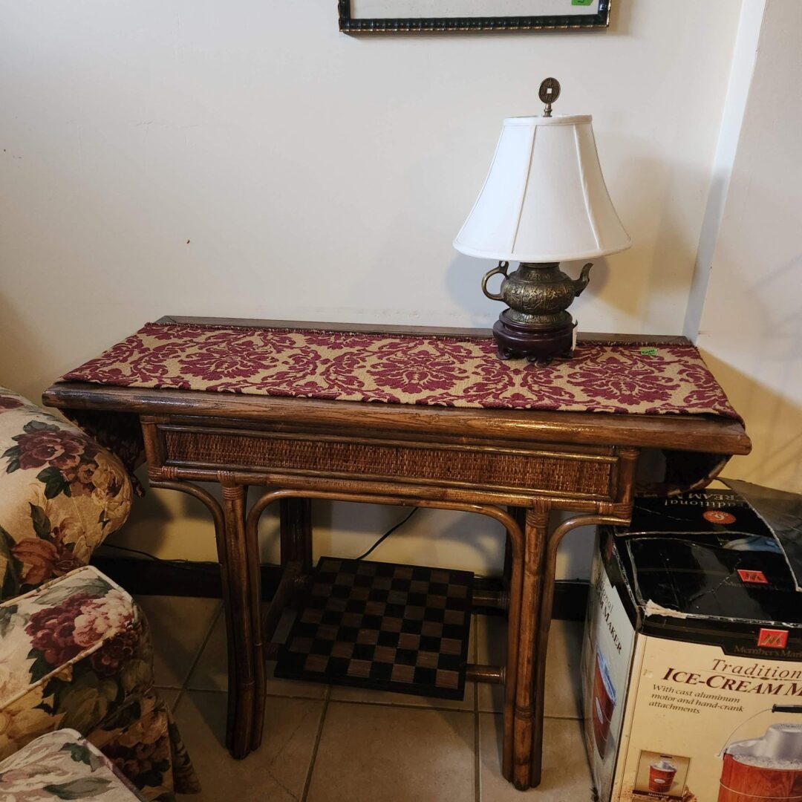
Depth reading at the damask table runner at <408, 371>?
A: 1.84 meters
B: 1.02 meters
A: 1.84 meters

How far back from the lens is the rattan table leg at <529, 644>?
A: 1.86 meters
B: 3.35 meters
A: 1.86 meters

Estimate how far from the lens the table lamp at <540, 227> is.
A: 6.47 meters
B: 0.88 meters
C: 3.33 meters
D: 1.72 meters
D: 1.72 meters

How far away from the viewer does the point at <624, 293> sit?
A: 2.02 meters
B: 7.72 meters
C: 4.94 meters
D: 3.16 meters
A: 2.02 meters

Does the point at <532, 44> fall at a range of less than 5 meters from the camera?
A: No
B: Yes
B: Yes

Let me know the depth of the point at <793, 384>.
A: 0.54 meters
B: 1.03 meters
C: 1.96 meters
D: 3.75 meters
C: 1.96 meters

